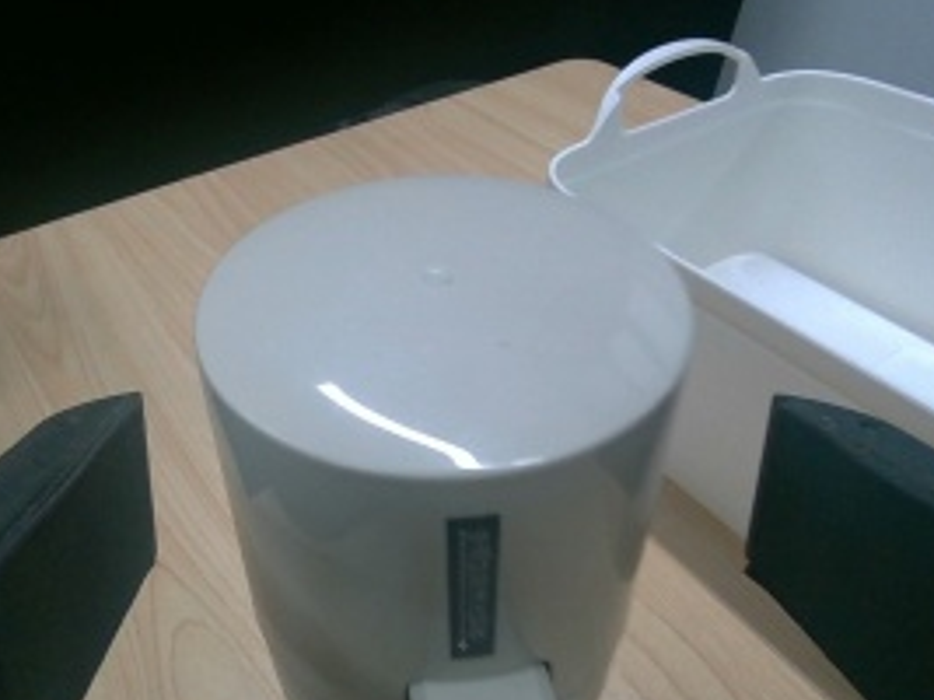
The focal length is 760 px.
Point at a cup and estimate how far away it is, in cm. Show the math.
Position in the image: (442, 323)
Edge pixels: (214, 432), (644, 527)
Apparent size = sqrt((644 - 214)^2 + (527 - 432)^2) = 440 px
Actual size ≈ 4.8 cm
Distance from the camera = focal length * actual size / apparent size = 760 * 4.8 / 440 = 8.3 cm
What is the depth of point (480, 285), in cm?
8.7
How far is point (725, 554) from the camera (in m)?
0.27
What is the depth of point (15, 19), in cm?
86.3
